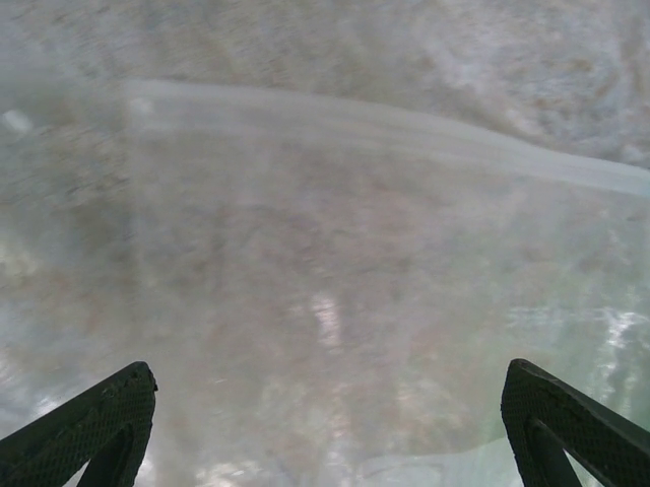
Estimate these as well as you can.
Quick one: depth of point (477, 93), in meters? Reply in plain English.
Estimated at 0.167 metres.

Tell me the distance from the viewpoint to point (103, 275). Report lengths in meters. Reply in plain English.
About 0.118 metres from the camera.

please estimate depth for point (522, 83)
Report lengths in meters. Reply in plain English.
0.176 metres.

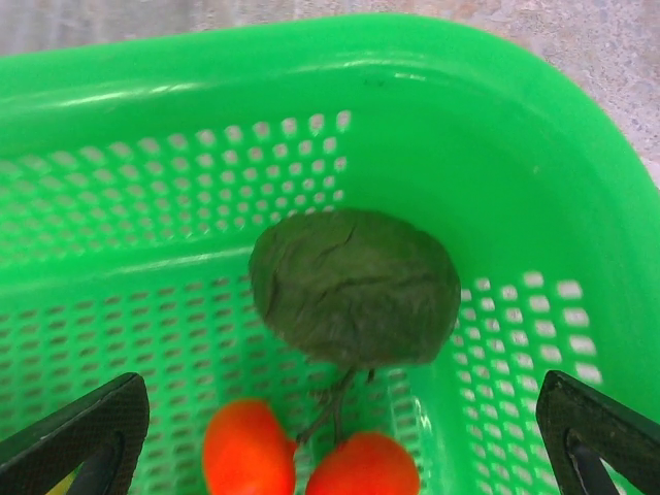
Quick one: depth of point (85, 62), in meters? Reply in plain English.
Estimated at 0.089 metres.

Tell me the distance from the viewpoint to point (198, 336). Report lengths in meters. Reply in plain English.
About 0.173 metres from the camera.

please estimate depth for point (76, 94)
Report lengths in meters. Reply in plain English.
0.089 metres.

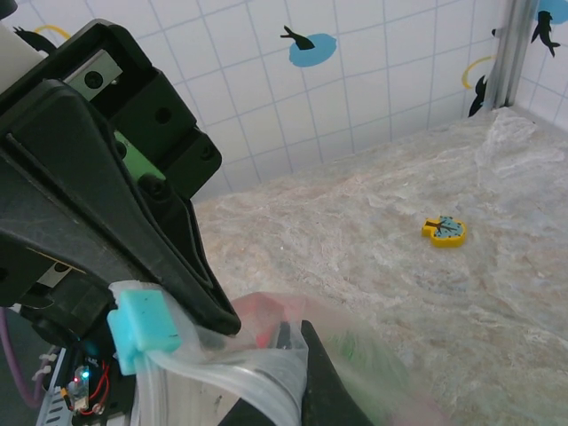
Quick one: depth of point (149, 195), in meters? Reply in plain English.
Estimated at 0.126 metres.

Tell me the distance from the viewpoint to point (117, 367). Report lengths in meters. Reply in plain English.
About 0.429 metres from the camera.

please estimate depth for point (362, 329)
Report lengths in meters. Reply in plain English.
0.402 metres.

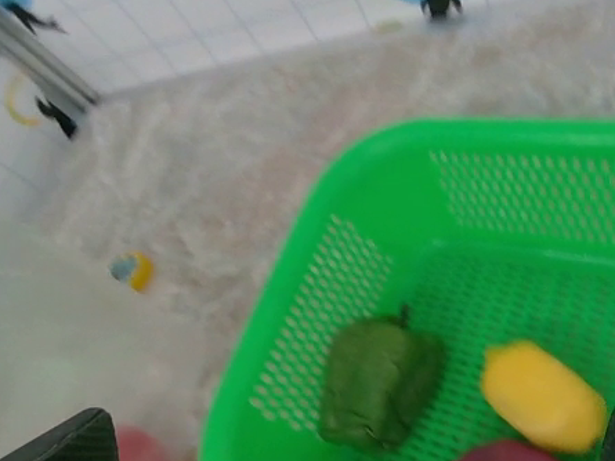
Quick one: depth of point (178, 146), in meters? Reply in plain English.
Estimated at 0.644 metres.

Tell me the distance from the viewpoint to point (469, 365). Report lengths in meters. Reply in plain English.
About 0.339 metres from the camera.

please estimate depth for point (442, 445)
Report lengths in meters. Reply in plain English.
0.322 metres.

